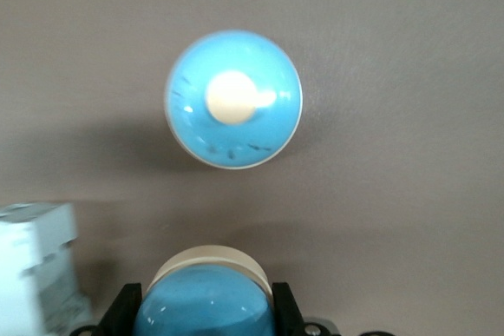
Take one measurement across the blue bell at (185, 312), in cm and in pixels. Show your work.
Real size ≈ 5.3 cm
Endpoints: (138, 312), (273, 312)
Size in pixels = 273 − 138 = 135 px
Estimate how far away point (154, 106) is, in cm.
17.1
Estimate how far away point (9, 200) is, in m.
0.183
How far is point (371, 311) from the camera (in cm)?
18.4
